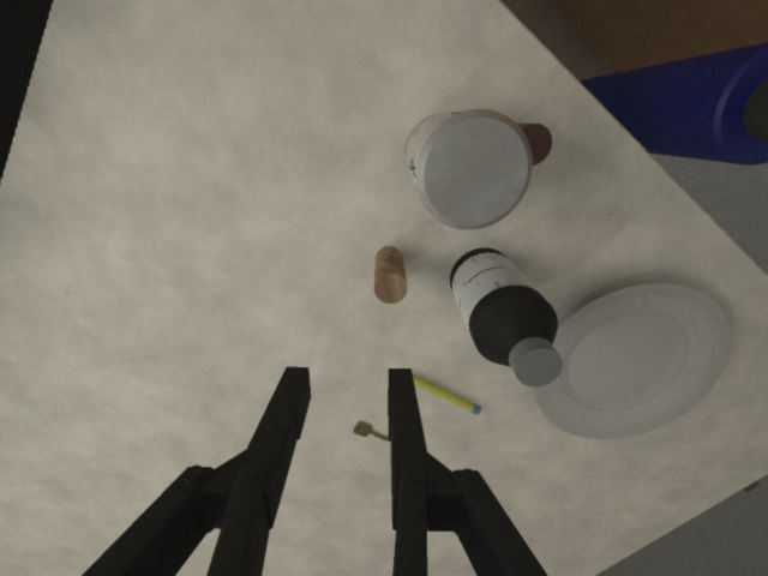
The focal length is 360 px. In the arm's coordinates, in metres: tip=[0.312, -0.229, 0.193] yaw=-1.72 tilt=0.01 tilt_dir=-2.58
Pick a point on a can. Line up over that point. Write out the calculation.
Can: at (469, 167)
Where the gripper would land: (367, 233)
Error right in the picture ~ 0.061 m
Error up in the picture ~ 0.074 m
Picture right, in the arm's axes = (cos(yaw), sin(yaw)) = (cos(-1.72), sin(-1.72)) = (-0.149, -0.989)
Picture up, in the arm's axes = (-sin(yaw), cos(yaw)) = (0.989, -0.149)
Move = error right * picture right + error up * picture up = 0.061 * (-0.149, -0.989) + 0.074 * (0.989, -0.149) = (0.064, -0.071) m
Goal = tip + move = (0.312, -0.229) + (0.064, -0.071) = (0.376, -0.300) m
Length of the move = sqrt(0.064**2 + (-0.071)**2) = 0.096 m
Lined up before moving (within 0.02 m)? 0.096 >= 0.02, so no
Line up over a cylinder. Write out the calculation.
Cylinder: at (390, 275)
Where the gripper would land: (367, 233)
Error right in the picture ~ 0.020 m
Error up in the picture ~ -0.014 m
Picture right, in the arm's axes = (cos(yaw), sin(yaw)) = (cos(-1.72), sin(-1.72)) = (-0.149, -0.989)
Picture up, in the arm's axes = (-sin(yaw), cos(yaw)) = (0.989, -0.149)
Move = error right * picture right + error up * picture up = 0.020 * (-0.149, -0.989) + (-0.014) * (0.989, -0.149) = (-0.017, -0.018) m
Goal = tip + move = (0.312, -0.229) + (-0.017, -0.018) = (0.295, -0.247) m
Length of the move = sqrt((-0.017)**2 + (-0.018)**2) = 0.025 m
Lined up before moving (within 0.02 m)? 0.025 >= 0.02, so no
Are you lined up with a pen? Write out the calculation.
Pen: at (447, 395)
Where the gripper would land: (367, 233)
Error right in the picture ~ 0.092 m
Error up in the picture ~ -0.186 m
Picture right, in the arm's axes = (cos(yaw), sin(yaw)) = (cos(-1.72), sin(-1.72)) = (-0.149, -0.989)
Picture up, in the arm's axes = (-sin(yaw), cos(yaw)) = (0.989, -0.149)
Move = error right * picture right + error up * picture up = 0.092 * (-0.149, -0.989) + (-0.186) * (0.989, -0.149) = (-0.198, -0.063) m
Goal = tip + move = (0.312, -0.229) + (-0.198, -0.063) = (0.114, -0.292) m
Length of the move = sqrt((-0.198)**2 + (-0.063)**2) = 0.208 m
Lined up (within 0.02 m)? 0.208 >= 0.02, so no
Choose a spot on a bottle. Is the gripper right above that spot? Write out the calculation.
Bottle: at (507, 316)
Where the gripper would land: (367, 233)
Error right in the picture ~ 0.101 m
Error up in the picture ~ -0.024 m
Picture right, in the arm's axes = (cos(yaw), sin(yaw)) = (cos(-1.72), sin(-1.72)) = (-0.149, -0.989)
Picture up, in the arm's axes = (-sin(yaw), cos(yaw)) = (0.989, -0.149)
Move = error right * picture right + error up * picture up = 0.101 * (-0.149, -0.989) + (-0.024) * (0.989, -0.149) = (-0.039, -0.096) m
Goal = tip + move = (0.312, -0.229) + (-0.039, -0.096) = (0.273, -0.325) m
Length of the move = sqrt((-0.039)**2 + (-0.096)**2) = 0.104 m
Lined up (within 0.02 m)? 0.104 >= 0.02, so no
